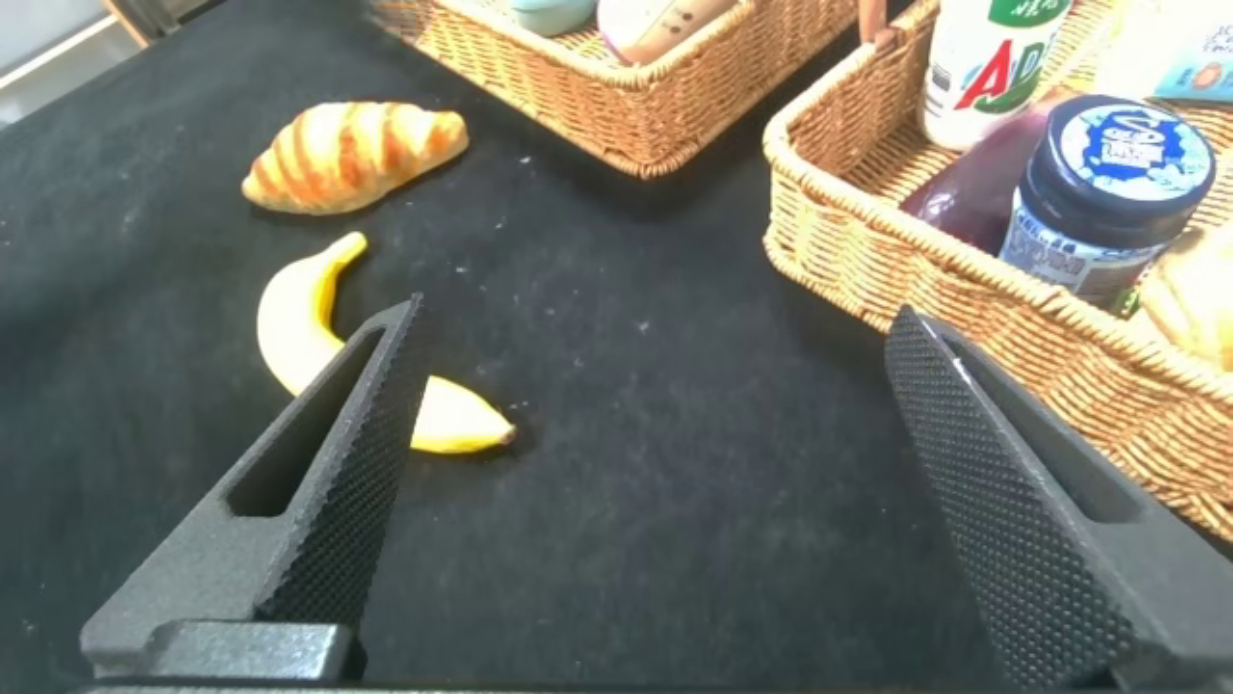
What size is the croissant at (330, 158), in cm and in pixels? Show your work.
Physical size ≈ 12.4 cm
Edges: (257, 158), (449, 158)
Size in the image = 449 - 257 = 192 px
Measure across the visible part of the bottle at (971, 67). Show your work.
Physical size ≈ 4.7 cm
Edges: (930, 60), (1036, 79)
Size in the image = sqrt((1036 - 930)^2 + (79 - 60)^2) = 108 px
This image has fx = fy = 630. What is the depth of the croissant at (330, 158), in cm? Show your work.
Distance from the camera = focal length * physical size / size in the image = 630 * 12.4 / 192 = 40.7 cm
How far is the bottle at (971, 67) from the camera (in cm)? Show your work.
Distance from the camera = focal length * physical size / size in the image = 630 * 4.7 / 108 = 27.4 cm
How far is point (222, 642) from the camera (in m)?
0.063
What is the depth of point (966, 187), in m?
0.259
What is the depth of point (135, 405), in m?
0.354
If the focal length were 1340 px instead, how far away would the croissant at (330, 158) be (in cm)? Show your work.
Distance from the camera = focal length * physical size / size in the image = 1340 * 12.4 / 192 = 86.5 cm
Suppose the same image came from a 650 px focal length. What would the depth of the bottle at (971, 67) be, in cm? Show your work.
Distance from the camera = focal length * physical size / size in the image = 650 * 4.7 / 108 = 28.3 cm
